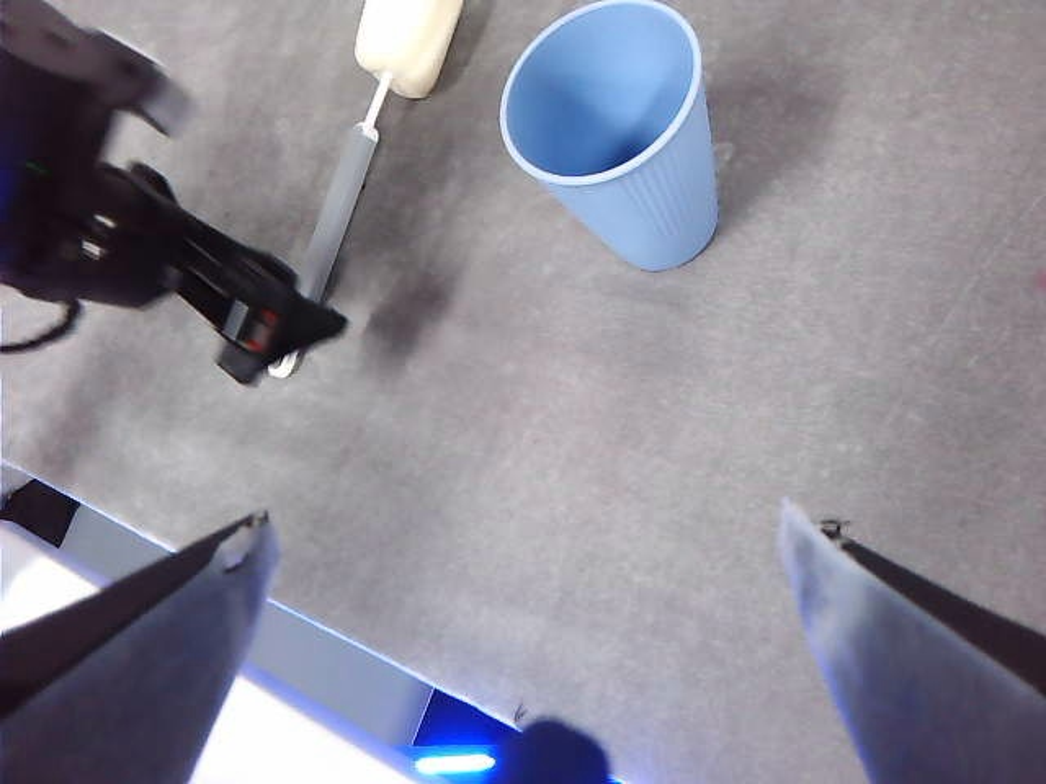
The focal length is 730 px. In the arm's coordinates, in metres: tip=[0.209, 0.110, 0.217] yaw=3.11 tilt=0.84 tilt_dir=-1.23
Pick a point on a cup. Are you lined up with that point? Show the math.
Cup: at (612, 138)
Where the gripper would land if lowered vertically: (715, 632)
Offset right in the picture ≈ -0.022 m
Offset up in the picture ≈ 0.225 m
Picture right, in the arm's axes = (cos(yaw), sin(yaw)) = (cos(3.11), sin(3.11)) = (-1.000, 0.032)
Picture up, in the arm's axes = (-sin(yaw), cos(yaw)) = (-0.032, -1.000)
Move = offset right × picture right + offset up × picture up = -0.022 × (-1.000, 0.032) + 0.225 × (-0.032, -1.000) = (0.015, -0.226) m
Target = tip + move = (0.209, 0.110) + (0.015, -0.226) = (0.224, -0.116) m
Distance to move = √(0.015² + (-0.226)²) = 0.226 m
Lined up (within 0.02 m)? 0.226 ≥ 0.02, so no
